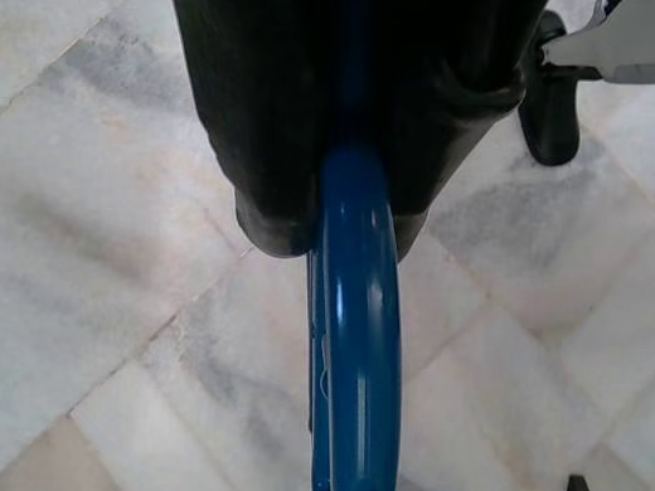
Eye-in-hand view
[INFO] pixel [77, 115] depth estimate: 62 cm
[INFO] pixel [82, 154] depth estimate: 62 cm
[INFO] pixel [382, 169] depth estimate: 7 cm
